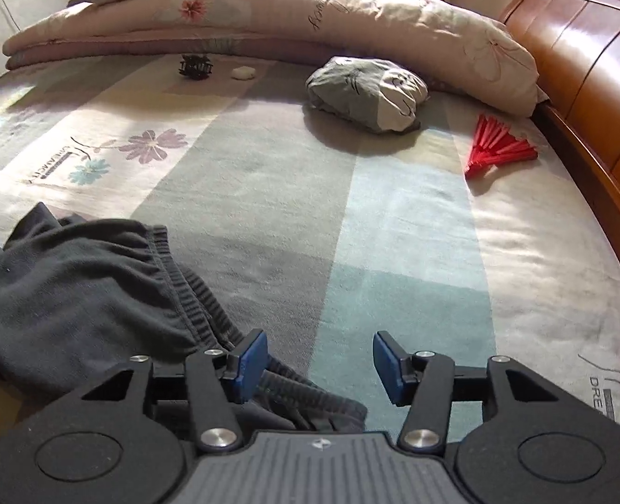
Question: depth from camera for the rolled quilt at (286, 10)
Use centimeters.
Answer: 67.0 cm

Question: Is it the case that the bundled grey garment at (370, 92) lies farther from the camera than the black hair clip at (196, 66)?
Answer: No

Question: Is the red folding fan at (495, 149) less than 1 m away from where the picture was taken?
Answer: Yes

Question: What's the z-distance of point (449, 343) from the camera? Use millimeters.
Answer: 294 mm

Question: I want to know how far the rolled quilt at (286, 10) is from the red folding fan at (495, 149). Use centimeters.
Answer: 56.5 cm

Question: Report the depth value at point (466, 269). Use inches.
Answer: 14.3 in

